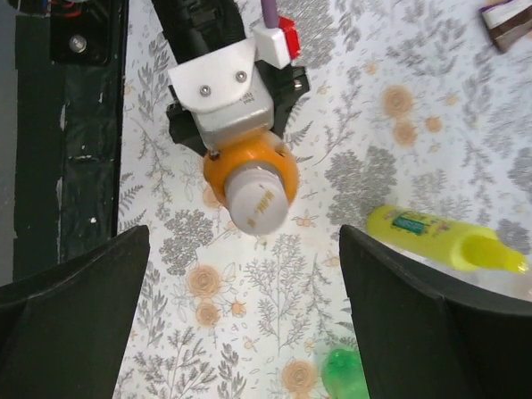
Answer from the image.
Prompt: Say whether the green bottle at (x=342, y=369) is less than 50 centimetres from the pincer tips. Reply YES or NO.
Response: YES

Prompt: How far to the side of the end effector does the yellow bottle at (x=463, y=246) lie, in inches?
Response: My estimate is 6.7 inches to the right.

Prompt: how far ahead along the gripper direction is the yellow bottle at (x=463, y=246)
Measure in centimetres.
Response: About 5.8 centimetres.

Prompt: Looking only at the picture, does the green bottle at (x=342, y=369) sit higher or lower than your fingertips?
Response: In the picture, the green bottle at (x=342, y=369) appears lower than the fingertips.

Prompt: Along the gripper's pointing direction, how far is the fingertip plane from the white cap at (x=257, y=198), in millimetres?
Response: Estimated 25 millimetres.

